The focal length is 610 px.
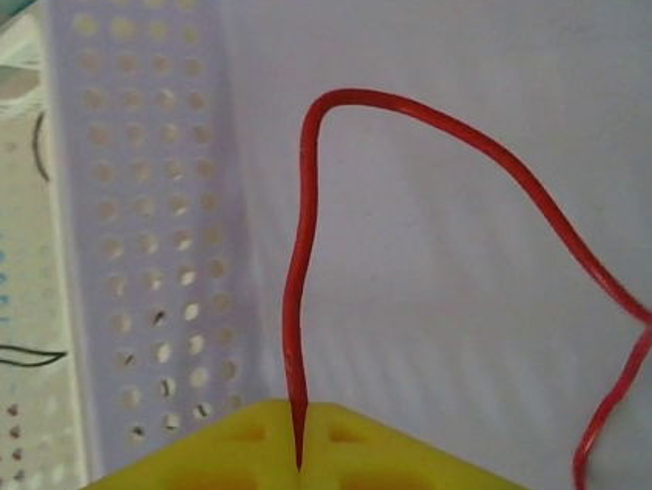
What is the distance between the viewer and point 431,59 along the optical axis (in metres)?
0.193

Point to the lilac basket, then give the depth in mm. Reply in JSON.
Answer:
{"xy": [135, 187], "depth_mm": 240}

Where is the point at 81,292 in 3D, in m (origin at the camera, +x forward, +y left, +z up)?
(0.225, 0.092, -0.018)

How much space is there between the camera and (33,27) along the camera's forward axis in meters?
0.235

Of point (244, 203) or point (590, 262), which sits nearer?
point (590, 262)

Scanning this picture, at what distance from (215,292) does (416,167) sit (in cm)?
10.9

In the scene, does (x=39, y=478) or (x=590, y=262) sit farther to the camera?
(x=39, y=478)

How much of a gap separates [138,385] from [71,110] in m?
0.110

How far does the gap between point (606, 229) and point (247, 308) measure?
0.517 feet

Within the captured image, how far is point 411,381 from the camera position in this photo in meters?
0.218

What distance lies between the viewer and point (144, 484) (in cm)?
6.8

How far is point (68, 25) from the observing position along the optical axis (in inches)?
8.81

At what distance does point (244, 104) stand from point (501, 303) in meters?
0.141

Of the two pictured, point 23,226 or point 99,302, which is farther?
point 23,226

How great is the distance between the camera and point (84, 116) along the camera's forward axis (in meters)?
0.227

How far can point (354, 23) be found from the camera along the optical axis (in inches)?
8.40

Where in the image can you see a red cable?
(297, 297)

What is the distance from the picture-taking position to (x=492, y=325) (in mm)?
191

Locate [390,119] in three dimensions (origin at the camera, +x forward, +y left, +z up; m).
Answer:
(0.208, -0.022, 0.043)
